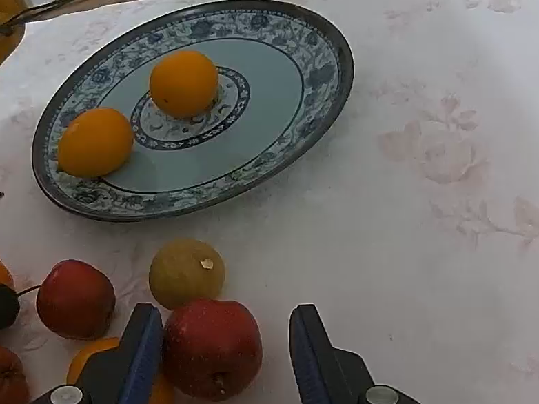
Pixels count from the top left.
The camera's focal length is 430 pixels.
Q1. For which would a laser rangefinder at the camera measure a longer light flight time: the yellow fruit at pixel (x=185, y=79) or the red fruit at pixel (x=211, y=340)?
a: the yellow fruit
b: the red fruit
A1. a

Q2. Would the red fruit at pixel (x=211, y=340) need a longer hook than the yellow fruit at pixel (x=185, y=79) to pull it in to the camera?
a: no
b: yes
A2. a

